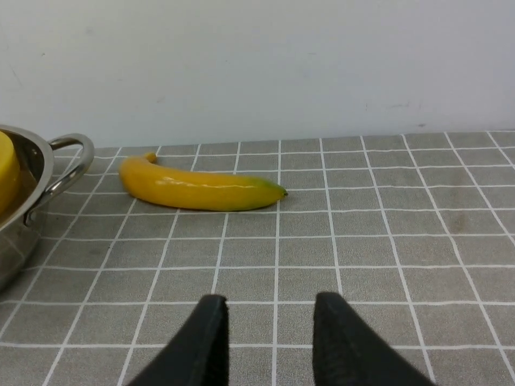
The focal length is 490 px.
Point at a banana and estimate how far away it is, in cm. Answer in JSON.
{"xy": [172, 187], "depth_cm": 45.6}
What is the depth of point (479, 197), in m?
0.456
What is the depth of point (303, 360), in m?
0.304
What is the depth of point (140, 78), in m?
0.558
